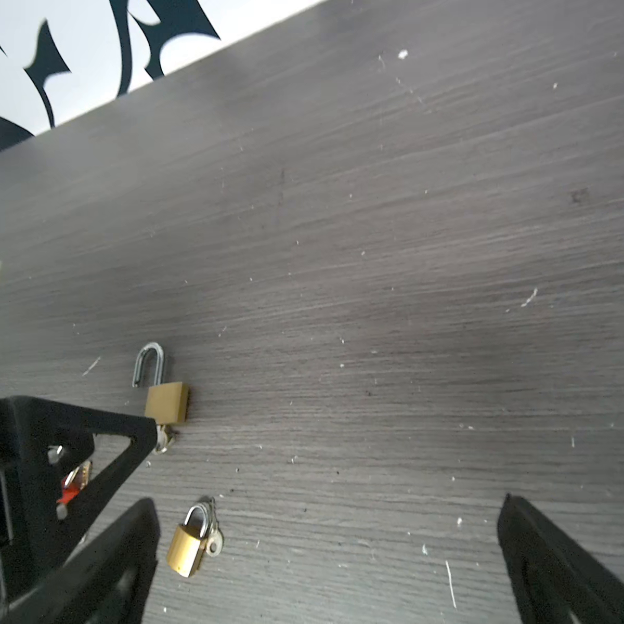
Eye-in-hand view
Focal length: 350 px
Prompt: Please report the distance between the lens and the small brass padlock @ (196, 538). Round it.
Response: About 21 cm from the camera.

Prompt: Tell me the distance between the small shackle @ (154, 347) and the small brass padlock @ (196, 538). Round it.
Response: 14 cm

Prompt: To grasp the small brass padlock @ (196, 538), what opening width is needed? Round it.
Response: Roughly 3 cm.

